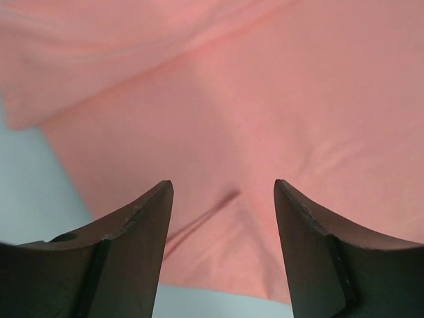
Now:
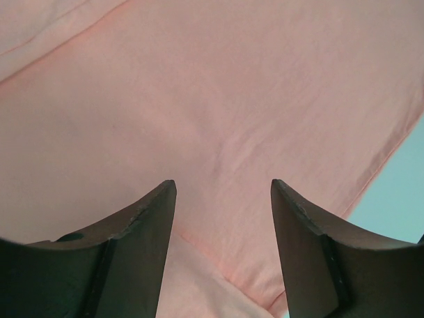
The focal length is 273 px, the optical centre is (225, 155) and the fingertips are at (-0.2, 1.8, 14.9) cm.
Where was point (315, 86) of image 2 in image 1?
[419, 117]
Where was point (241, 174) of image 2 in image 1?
[322, 179]
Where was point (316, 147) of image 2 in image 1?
[403, 175]
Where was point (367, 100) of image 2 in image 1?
out of view
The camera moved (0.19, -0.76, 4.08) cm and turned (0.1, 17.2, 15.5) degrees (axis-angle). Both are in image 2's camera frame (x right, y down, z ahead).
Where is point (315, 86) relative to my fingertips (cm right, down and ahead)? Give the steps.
Match in image 1: (419, 117)
Lens distortion: small, but the parallax is too slight for a reliable depth
Depth by eye ~ 23.9 cm
Right of the camera = (x - centre x) * depth / focal length = (315 - 225) * 23.9 / 273 = 7.9 cm
Down from the camera = (y - centre y) * depth / focal length = (86 - 155) * 23.9 / 273 = -6.0 cm
Offset = (right, down, depth) - fingertips = (7.9, -6.0, 23.9) - (-0.2, 1.8, 14.9) = (8.1, -7.8, 9.0) cm
If I closed now, would that point be between the fingertips? no
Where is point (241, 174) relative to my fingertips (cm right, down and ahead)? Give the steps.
Match in image 1: (322, 179)
Lens distortion: small
Corrected for the turn = (322, 179) rotated by (-0.1, -17.2, -15.5) degrees = (240, 163)
Shift in y = 163 - 174 = -11 px
Pixels from centre = 163 - 155 = 8 px
Depth = (focal length * move down - pixels from centre * move ahead) / shift = (273 * (-0.76) - 8 * 4.08) / (-11) = (-207.48 - 32.64) / (-11) = -240.12 / (-11) = 21.8 cm
Right of the camera = (x - centre x) * depth / focal length = (241 - 225) * 21.8 / 273 = 1.3 cm
Down from the camera = (y - centre y) * depth / focal length = (174 - 155) * 21.8 / 273 = 1.5 cm
Offset = (right, down, depth) - fingertips = (1.3, 1.5, 21.8) - (-0.2, 1.8, 14.9) = (1.5, -0.3, 6.9) cm
If I closed now, would that point be between the fingertips? no
